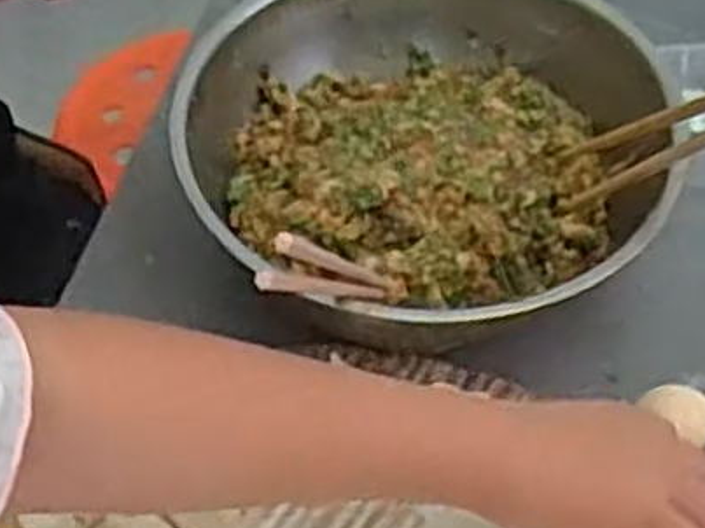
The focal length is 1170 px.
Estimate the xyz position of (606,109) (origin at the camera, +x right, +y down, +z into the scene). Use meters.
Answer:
(0.151, -0.092, 0.694)

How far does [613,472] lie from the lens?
0.475 metres

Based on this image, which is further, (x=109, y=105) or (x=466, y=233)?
(x=109, y=105)

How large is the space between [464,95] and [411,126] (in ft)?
0.138

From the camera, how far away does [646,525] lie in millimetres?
469

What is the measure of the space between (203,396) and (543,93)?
33.7 cm

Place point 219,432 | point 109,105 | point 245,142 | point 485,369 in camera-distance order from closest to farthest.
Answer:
point 219,432 < point 485,369 < point 245,142 < point 109,105

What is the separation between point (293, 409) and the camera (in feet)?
1.492

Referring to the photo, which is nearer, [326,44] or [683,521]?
[683,521]

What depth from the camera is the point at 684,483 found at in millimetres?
482

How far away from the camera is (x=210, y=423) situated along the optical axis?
0.437m

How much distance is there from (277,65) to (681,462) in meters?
0.352

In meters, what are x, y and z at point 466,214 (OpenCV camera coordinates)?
(0.062, -0.027, 0.634)

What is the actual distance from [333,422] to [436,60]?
13.41 inches

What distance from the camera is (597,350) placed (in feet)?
2.062

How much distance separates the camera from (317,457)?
17.90 inches

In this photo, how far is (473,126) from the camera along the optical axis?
0.664m

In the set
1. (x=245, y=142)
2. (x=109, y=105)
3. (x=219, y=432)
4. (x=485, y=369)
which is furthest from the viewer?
(x=109, y=105)

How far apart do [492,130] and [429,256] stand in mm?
89

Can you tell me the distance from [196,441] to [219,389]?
0.022 m

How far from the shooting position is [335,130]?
0.667 metres

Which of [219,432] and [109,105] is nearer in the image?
[219,432]

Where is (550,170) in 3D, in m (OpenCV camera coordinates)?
(0.111, -0.052, 0.654)
